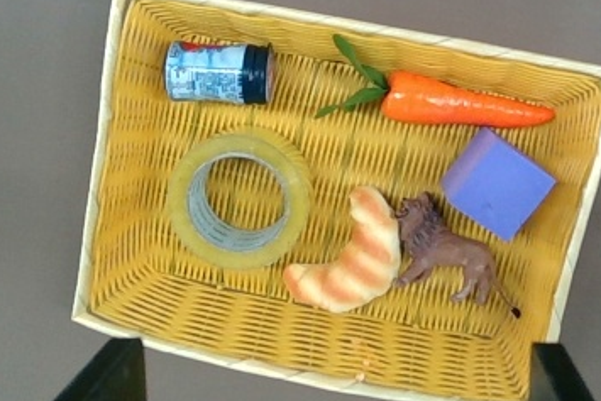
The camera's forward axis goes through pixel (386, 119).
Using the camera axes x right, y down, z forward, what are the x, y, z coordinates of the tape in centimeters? (-13.4, 10.2, 53.3)
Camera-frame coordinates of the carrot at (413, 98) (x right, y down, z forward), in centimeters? (2.1, -1.6, 51.6)
